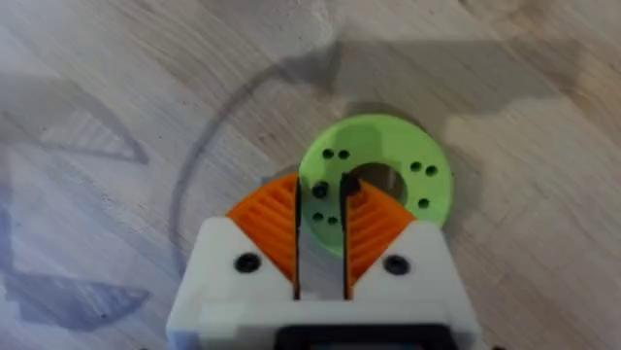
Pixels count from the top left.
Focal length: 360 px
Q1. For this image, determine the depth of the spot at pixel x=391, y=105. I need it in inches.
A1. 8.0 in

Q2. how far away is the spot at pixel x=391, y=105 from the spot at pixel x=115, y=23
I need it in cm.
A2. 16.6 cm

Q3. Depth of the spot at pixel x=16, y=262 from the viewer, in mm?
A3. 254 mm

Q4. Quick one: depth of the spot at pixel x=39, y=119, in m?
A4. 0.224 m

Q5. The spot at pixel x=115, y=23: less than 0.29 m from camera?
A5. yes

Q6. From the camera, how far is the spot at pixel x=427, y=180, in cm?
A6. 19.5 cm

